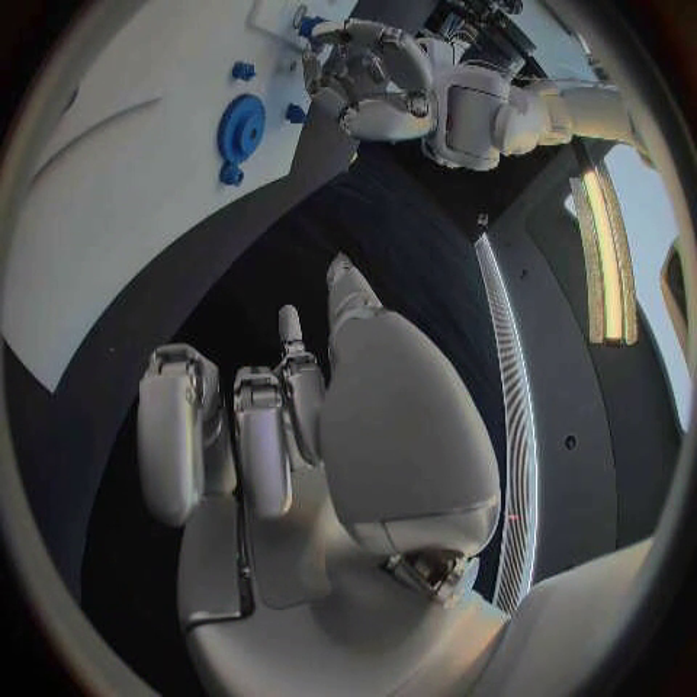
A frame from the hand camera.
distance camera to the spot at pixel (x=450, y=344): 111cm
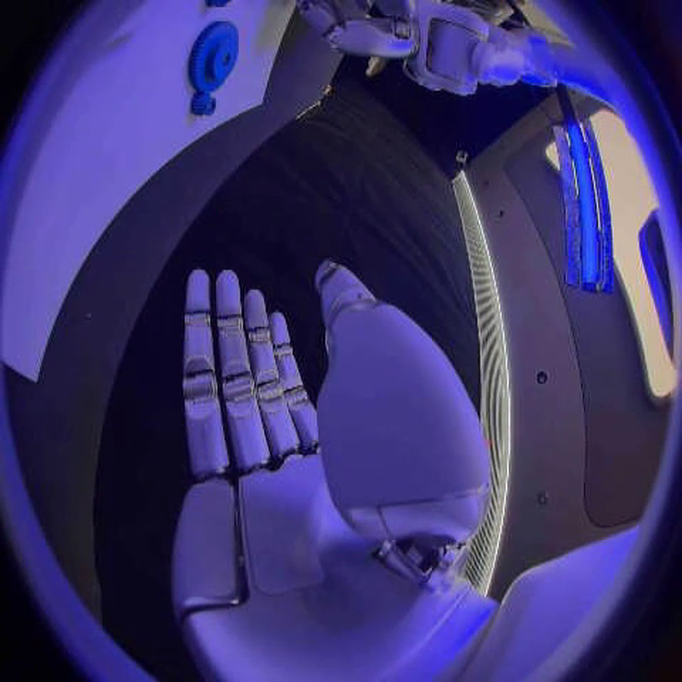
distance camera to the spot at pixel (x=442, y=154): 174cm
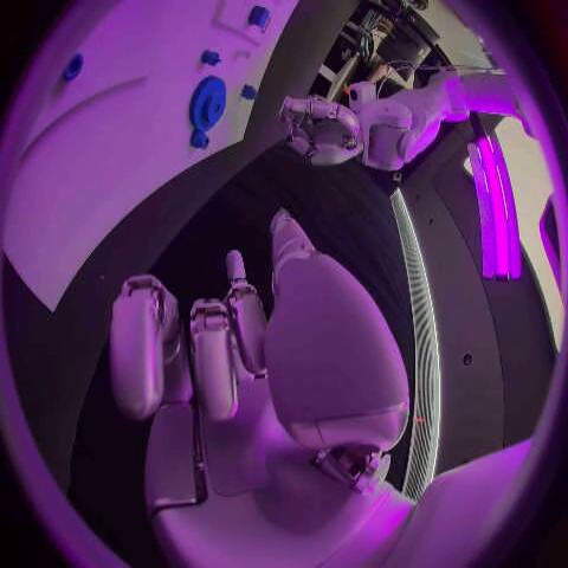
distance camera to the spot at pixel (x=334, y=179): 138cm
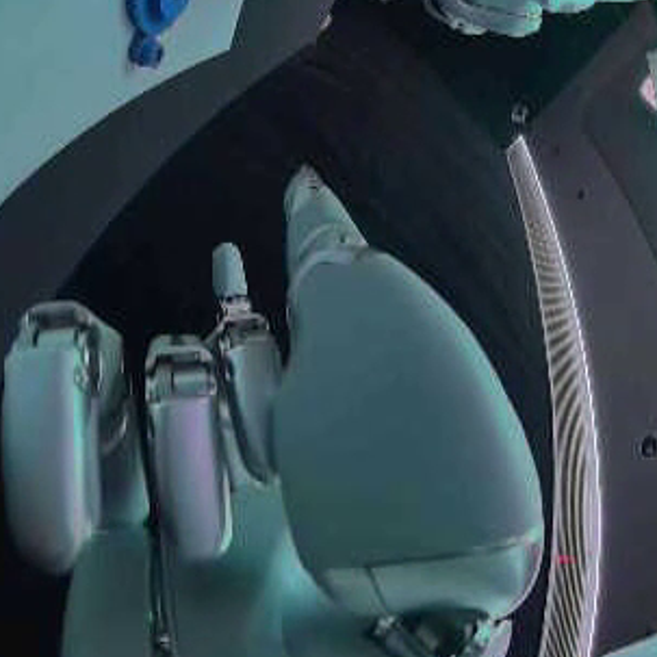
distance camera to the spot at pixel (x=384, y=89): 140cm
